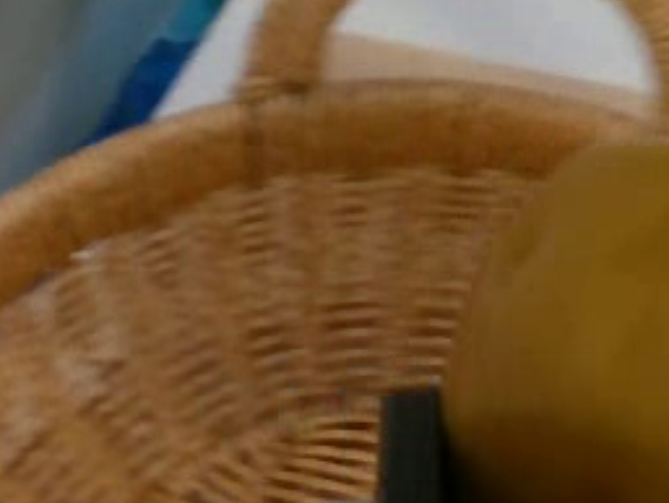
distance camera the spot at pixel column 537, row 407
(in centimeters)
15 cm
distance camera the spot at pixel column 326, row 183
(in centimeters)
36 cm
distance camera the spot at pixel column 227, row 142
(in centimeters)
35 cm
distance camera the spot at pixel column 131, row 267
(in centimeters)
36 cm
